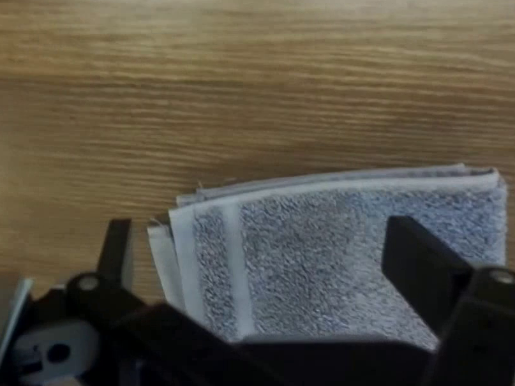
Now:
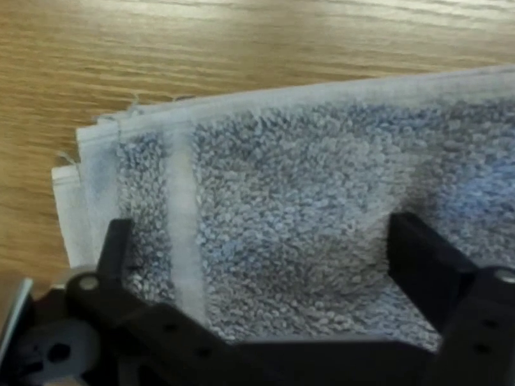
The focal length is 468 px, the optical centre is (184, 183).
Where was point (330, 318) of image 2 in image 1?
hidden
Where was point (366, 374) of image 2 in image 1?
on the gripper
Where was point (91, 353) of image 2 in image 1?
on the gripper
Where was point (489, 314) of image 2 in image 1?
on the gripper
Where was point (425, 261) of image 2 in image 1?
on the gripper
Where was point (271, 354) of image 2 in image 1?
on the gripper
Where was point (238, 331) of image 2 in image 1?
hidden
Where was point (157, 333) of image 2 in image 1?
on the gripper
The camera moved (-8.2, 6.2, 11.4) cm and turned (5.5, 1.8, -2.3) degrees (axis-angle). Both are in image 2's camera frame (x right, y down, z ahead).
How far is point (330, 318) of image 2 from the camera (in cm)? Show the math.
Match in image 1: hidden, so can't triangulate
Depth ≈ 16.8 cm
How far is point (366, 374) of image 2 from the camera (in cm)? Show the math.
Match in image 1: it moves with the camera, so can't triangulate
Depth ≈ 8.6 cm
